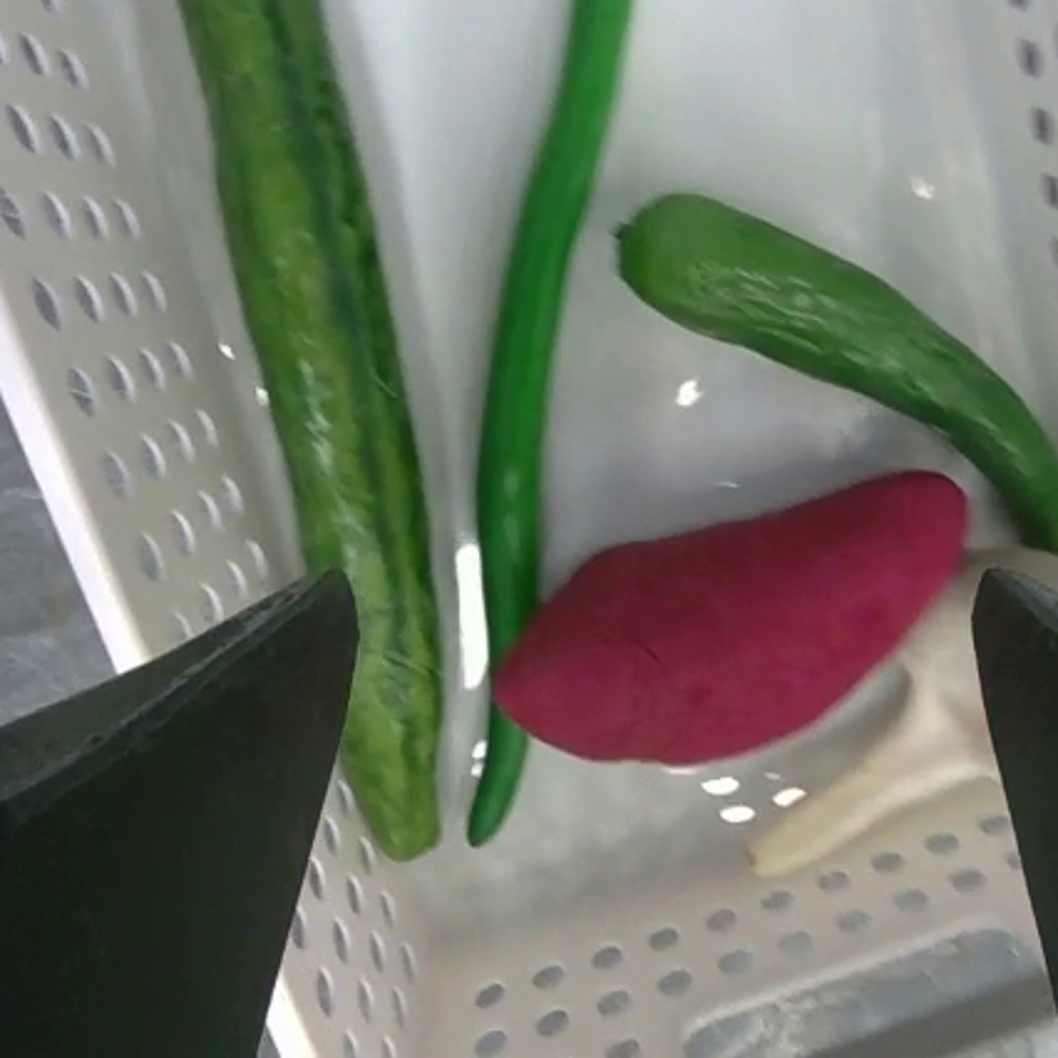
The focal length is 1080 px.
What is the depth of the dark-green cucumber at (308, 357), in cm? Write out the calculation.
Physical size ≈ 2.7 cm
Opposite edges: (260, 368), (396, 340)
Size in pixels = sqrt((396 - 260)^2 + (368 - 340)^2) = 139 px
Depth = focal length * physical size / size in pixels = 1080 * 2.7 / 139 = 21.0 cm
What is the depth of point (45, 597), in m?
0.247
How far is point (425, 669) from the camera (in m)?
0.239
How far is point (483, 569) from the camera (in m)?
0.248
